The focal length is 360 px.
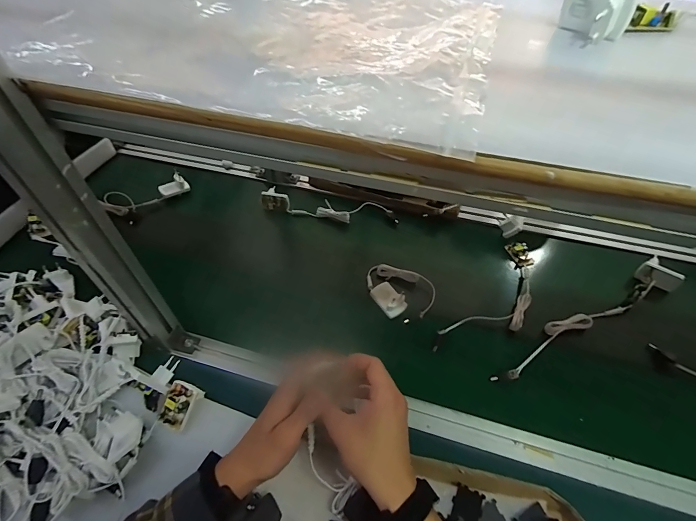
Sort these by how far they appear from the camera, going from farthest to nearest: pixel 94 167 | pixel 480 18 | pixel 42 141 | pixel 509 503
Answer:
pixel 94 167, pixel 509 503, pixel 480 18, pixel 42 141

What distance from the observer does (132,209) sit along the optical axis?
771 millimetres

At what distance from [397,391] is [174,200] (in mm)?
711

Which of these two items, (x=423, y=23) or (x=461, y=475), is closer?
(x=423, y=23)

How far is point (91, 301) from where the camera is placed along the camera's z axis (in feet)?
1.966

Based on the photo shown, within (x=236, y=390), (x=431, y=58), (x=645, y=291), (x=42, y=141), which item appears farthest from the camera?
(x=645, y=291)

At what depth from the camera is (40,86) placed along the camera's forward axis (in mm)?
299

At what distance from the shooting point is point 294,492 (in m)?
0.433

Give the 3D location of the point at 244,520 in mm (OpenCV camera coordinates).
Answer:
(-111, 277, 385)

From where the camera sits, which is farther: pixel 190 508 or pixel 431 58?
pixel 190 508

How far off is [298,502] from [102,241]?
37.9cm

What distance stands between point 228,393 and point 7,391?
0.268 metres

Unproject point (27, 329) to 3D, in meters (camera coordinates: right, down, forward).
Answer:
(-0.457, 0.098, 0.515)

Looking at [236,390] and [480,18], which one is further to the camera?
[236,390]

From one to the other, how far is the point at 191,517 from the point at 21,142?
37.9 cm

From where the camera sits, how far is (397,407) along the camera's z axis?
1.245ft

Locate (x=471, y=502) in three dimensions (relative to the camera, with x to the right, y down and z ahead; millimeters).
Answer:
(147, 287, 429)

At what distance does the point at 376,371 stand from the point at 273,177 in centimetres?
56.0

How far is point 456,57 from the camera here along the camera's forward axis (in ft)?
0.956

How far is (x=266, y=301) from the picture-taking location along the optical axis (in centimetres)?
107.0

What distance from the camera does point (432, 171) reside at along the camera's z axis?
259 millimetres

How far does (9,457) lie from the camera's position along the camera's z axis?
1.429 feet

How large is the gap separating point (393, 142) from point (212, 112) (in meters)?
0.133
